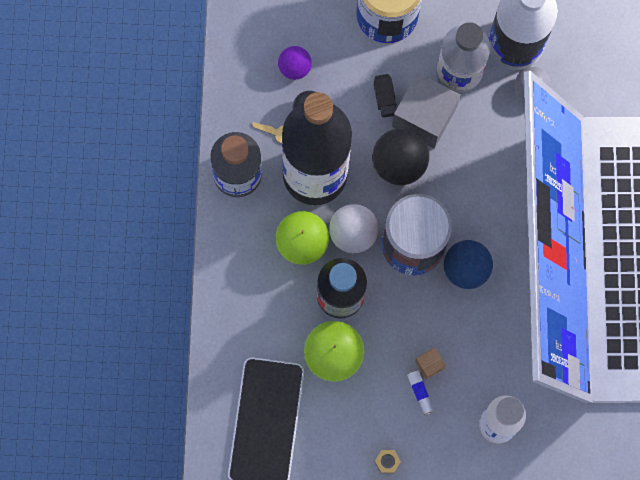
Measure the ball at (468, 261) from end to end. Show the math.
Real span ≈ 5.5 cm
Endpoints: (468, 240), (468, 288)
Span in the image = 288 - 240 = 48 px
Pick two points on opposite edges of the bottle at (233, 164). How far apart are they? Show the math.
Real span ≈ 5.4 cm
Endpoints: (212, 166), (260, 162)
Span in the image = sqrt((260 - 212)^2 + (166 - 162)^2) = 48 px
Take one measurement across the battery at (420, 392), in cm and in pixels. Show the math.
Real span ≈ 5.0 cm
Endpoints: (412, 372), (429, 413)
Span in the image = sqrt((429 - 412)^2 + (413 - 372)^2) = 44 px
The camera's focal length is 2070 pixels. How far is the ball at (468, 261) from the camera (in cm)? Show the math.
Depth = focal length * real span / span in the image = 2070 * 5.5 / 48 = 237.2 cm
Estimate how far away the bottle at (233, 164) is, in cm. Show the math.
Depth = focal length * real span / span in the image = 2070 * 5.4 / 48 = 232.9 cm
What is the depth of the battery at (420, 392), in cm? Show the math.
Depth = focal length * real span / span in the image = 2070 * 5.0 / 44 = 235.2 cm
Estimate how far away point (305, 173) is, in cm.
227.8
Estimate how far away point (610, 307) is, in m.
2.394
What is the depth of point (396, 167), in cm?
237.6
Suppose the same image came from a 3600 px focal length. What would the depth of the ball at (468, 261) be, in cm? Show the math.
Depth = focal length * real span / span in the image = 3600 * 5.5 / 48 = 412.5 cm
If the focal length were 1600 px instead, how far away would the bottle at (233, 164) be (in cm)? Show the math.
Depth = focal length * real span / span in the image = 1600 * 5.4 / 48 = 180.0 cm
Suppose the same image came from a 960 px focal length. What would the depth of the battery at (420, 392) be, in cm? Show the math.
Depth = focal length * real span / span in the image = 960 * 5.0 / 44 = 109.1 cm
